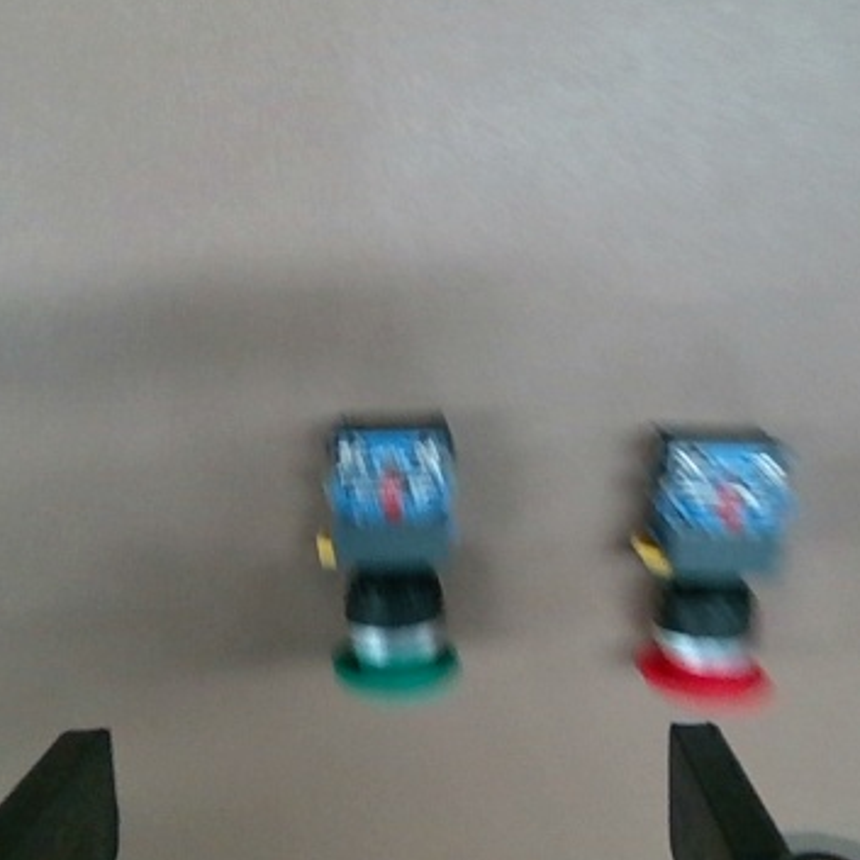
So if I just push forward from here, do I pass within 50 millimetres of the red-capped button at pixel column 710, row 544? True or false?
False.
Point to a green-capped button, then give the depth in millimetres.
column 393, row 544, 256 millimetres
